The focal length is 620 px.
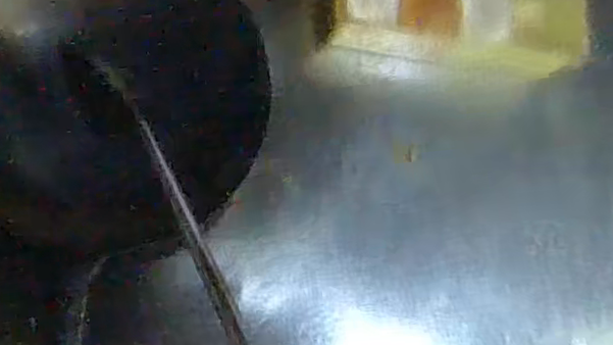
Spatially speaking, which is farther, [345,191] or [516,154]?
[516,154]

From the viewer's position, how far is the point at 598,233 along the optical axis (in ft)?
2.682

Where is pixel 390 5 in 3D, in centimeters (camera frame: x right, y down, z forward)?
(9.3, -19.4, 75.4)

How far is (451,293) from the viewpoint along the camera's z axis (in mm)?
744

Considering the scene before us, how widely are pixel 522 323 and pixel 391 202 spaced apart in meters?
0.200

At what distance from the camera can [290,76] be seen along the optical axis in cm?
71.8

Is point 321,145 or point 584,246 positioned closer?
point 321,145

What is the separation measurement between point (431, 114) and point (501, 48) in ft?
0.373

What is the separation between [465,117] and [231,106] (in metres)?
0.280

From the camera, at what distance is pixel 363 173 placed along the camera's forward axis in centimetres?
73.5

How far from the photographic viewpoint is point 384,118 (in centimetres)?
76.2

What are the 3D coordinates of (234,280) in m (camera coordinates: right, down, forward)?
(-0.079, 0.116, 0.667)

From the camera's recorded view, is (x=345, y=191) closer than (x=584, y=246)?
Yes

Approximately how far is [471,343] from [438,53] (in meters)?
0.333

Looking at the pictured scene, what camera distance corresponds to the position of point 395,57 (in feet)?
2.522

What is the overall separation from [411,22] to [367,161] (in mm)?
176

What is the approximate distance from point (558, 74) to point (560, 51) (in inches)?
1.03

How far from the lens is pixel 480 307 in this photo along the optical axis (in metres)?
0.754

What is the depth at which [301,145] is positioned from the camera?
28.21 inches

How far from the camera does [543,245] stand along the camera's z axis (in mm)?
798

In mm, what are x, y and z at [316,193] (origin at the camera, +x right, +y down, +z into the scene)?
(8, 23, 714)
